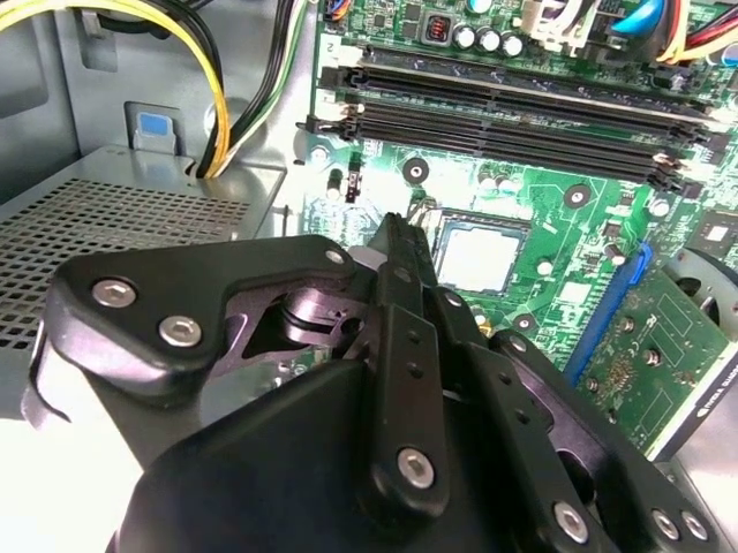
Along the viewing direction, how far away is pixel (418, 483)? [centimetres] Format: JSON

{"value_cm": 6.2}

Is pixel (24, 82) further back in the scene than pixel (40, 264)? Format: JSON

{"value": true}

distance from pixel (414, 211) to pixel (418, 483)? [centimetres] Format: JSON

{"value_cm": 16.4}

